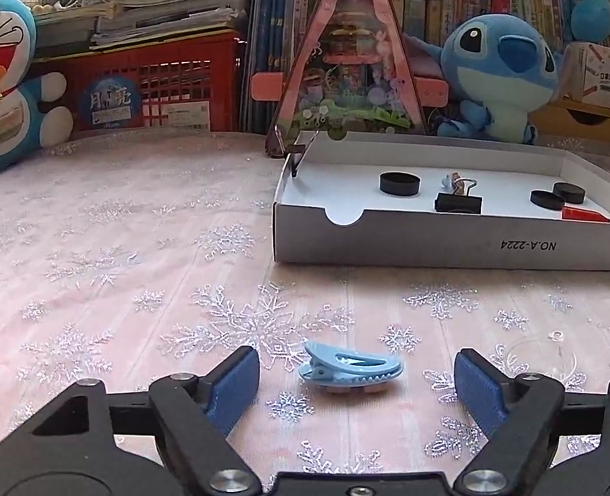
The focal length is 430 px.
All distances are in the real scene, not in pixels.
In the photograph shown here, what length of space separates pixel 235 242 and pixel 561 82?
49.2 cm

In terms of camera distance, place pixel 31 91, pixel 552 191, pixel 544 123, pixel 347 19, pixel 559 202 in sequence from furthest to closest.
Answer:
pixel 544 123 → pixel 31 91 → pixel 347 19 → pixel 552 191 → pixel 559 202

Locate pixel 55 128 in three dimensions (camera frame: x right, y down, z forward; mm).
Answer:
(-340, -158, 495)

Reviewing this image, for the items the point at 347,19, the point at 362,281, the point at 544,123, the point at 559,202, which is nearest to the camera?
the point at 362,281

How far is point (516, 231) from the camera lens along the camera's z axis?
22.5cm

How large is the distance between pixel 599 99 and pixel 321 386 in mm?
615

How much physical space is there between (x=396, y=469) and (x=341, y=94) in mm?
412

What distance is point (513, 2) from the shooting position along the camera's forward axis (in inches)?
19.70

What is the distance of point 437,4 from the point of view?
519 millimetres

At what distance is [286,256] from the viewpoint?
0.795 feet

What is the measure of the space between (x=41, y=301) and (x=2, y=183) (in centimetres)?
30.6

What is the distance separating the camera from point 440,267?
240 mm

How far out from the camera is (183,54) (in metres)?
0.512

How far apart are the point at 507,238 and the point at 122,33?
0.522 m

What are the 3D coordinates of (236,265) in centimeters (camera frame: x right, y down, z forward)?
(-3.9, 1.0, 24.2)

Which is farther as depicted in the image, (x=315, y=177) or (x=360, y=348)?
(x=315, y=177)

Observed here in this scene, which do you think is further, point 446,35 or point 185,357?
point 446,35

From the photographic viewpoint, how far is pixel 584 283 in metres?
0.222

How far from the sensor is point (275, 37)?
51.7 cm

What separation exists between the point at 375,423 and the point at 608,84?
24.88 inches

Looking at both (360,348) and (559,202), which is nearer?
(360,348)

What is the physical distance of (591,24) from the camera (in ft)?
1.547

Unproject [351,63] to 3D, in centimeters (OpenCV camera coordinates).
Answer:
(4.7, -20.3, 44.5)
